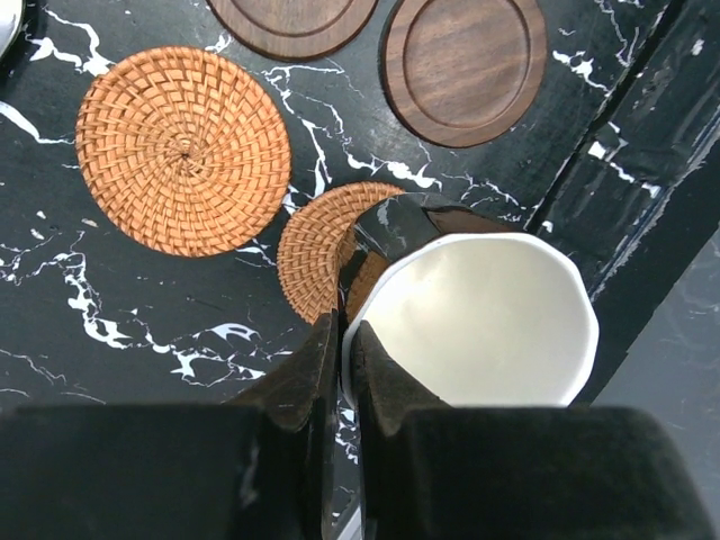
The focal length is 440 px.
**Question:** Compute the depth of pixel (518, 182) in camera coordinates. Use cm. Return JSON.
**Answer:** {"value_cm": 26.5}

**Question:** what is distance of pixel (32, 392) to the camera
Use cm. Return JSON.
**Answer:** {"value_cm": 26.9}

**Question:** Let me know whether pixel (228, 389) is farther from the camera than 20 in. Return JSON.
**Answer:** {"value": false}

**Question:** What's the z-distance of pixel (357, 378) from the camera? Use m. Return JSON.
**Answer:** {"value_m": 0.095}

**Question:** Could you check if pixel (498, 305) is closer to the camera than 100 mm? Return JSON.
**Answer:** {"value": false}

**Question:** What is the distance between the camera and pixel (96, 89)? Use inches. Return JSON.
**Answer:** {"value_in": 8.3}

